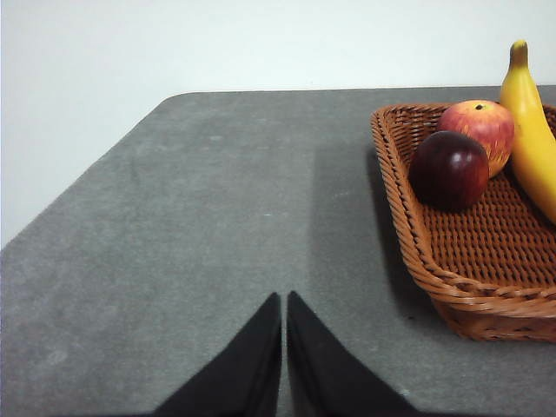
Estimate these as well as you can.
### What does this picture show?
It shows a brown wicker basket with a few pieces of fruit in it, sitting on a dark grey surface.

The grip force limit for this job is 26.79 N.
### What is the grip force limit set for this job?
The grip force limit is 26.79 N.

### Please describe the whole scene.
A brown woven basket sits at the right side of a dark grey surface, partly cut off by the edge of the photo. Inside it are a banana, a reddish-yellow fruit and a dark red fruit. The rest of the surface is mostly empty, with pale walls behind it and the dark tip of what looks like the gripper at the bottom.

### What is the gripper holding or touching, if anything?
Nothing.

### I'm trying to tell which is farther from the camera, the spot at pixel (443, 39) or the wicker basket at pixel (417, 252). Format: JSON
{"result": "spot at pixel (443, 39)"}

